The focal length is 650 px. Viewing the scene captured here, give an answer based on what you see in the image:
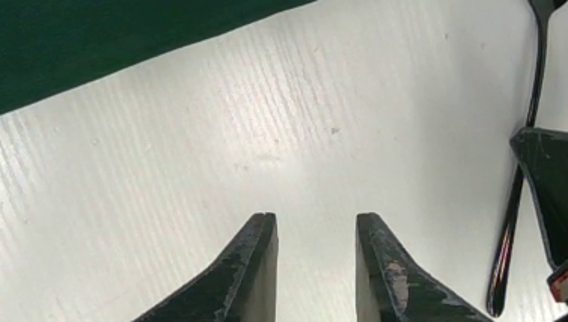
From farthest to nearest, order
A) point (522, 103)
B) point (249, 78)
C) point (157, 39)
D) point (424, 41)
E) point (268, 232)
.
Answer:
point (522, 103) → point (424, 41) → point (249, 78) → point (157, 39) → point (268, 232)

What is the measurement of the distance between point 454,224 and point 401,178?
1.57 inches

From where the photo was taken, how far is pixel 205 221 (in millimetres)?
282

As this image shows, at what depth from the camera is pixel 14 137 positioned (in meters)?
0.25

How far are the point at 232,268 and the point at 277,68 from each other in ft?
0.60

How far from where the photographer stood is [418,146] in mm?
306

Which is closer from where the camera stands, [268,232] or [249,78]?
[268,232]

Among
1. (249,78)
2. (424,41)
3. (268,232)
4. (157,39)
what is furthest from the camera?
(424,41)

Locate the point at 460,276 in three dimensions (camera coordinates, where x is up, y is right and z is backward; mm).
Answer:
(-59, 90, -328)

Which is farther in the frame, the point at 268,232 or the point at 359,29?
the point at 359,29

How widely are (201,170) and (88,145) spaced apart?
0.05 meters

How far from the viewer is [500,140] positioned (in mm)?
320

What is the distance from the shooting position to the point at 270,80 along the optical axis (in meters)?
0.28

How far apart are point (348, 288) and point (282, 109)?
0.304ft

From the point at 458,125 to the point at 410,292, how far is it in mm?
230

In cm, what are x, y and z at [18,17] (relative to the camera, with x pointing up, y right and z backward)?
(5.2, -9.4, -23.7)

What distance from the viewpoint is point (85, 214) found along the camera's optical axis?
267 millimetres

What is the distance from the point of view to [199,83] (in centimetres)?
26.9

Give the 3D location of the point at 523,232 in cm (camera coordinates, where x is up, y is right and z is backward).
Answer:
(-3.7, 12.6, -33.6)

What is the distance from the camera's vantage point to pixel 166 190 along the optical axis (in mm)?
274

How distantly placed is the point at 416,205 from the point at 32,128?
0.17m

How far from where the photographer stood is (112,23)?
24.6 centimetres

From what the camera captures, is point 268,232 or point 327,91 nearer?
point 268,232
